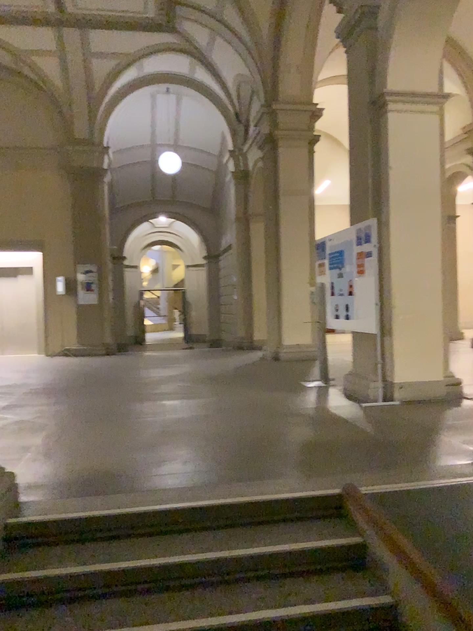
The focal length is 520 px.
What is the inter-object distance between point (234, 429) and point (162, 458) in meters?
0.94

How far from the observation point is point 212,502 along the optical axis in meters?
2.84

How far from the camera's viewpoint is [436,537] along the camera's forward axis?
97.3 inches

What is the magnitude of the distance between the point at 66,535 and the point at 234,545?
86 centimetres

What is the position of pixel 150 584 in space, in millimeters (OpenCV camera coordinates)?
(-400, 1294, 2459)

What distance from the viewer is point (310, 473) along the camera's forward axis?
329cm

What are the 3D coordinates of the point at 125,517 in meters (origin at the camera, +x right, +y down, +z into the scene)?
(-0.58, 1.11, 2.77)

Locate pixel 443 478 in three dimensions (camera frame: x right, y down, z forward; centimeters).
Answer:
(124, 101, 312)

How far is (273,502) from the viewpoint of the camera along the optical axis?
9.55 feet

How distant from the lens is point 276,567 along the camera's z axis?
260 centimetres

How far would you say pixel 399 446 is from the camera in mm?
3812

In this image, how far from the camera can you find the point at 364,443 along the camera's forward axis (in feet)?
12.8

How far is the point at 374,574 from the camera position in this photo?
8.27 feet

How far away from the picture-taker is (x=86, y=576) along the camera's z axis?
8.00 feet
